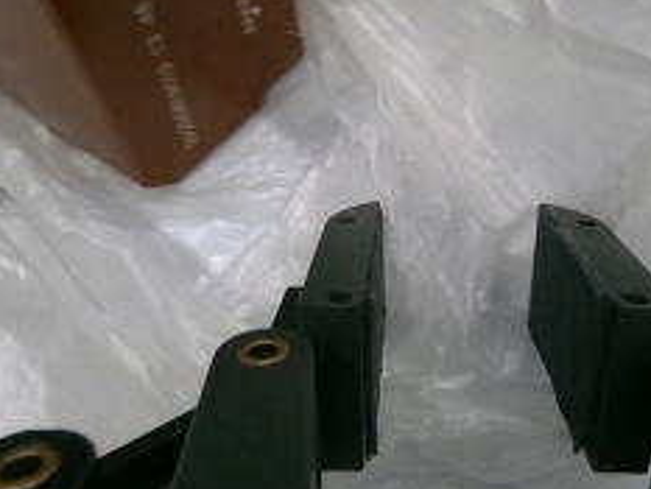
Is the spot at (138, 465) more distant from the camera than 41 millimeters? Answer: yes
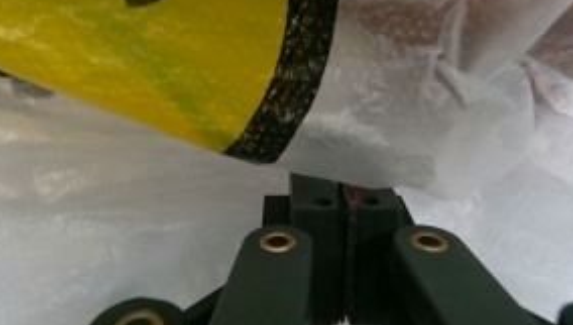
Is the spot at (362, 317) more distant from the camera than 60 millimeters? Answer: yes
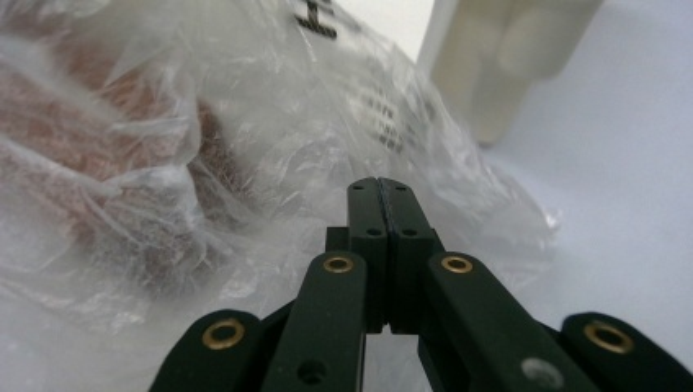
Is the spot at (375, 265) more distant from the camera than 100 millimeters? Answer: no
